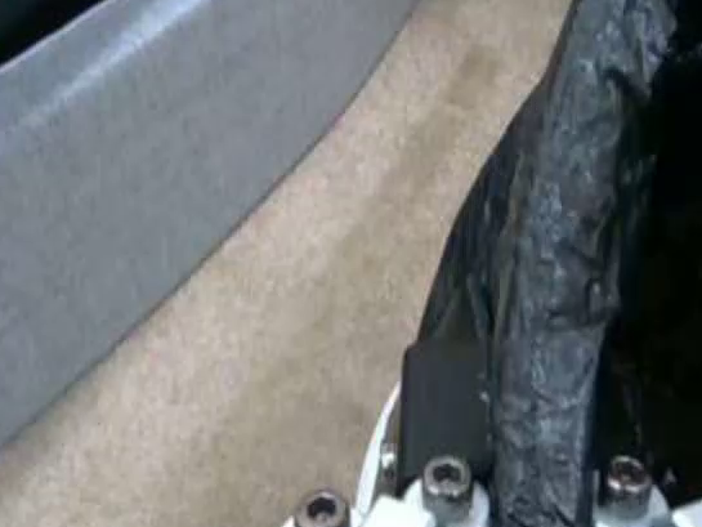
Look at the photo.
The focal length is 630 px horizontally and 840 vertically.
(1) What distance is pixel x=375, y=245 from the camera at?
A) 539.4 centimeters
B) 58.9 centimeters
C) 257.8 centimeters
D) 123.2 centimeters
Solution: B)
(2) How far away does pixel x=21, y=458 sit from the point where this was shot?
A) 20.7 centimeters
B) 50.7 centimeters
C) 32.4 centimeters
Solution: B)
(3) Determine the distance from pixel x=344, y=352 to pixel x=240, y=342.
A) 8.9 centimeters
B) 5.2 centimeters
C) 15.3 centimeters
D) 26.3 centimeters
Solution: A)
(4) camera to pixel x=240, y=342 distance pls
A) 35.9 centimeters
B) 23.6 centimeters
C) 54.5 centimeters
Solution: C)
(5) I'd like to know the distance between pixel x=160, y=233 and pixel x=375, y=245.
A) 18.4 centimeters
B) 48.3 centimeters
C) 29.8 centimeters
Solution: A)
